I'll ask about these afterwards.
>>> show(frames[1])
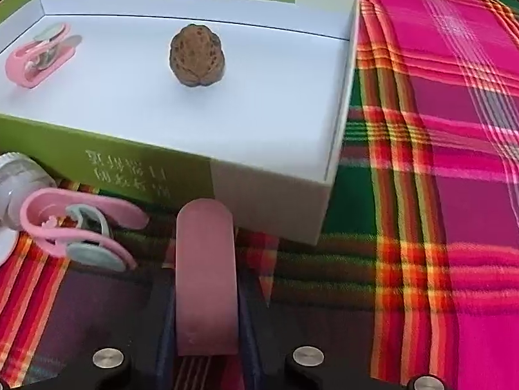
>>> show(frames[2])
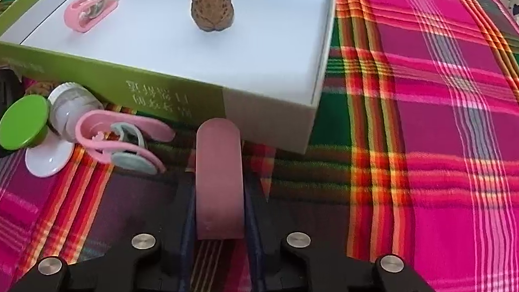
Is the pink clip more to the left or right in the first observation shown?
left

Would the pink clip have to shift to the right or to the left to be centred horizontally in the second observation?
right

